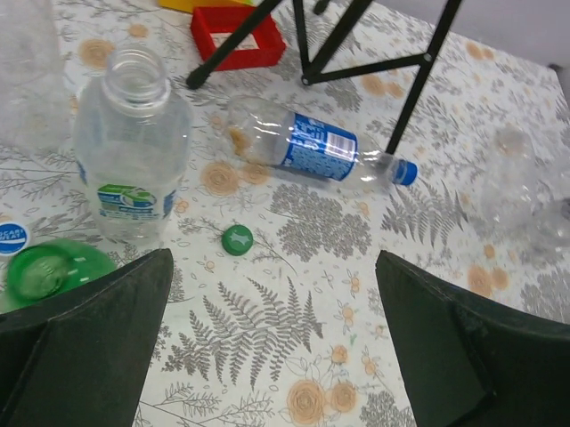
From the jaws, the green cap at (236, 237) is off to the left as seen in the photo.
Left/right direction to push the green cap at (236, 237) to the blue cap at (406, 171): right.
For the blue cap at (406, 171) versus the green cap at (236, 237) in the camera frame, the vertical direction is up.
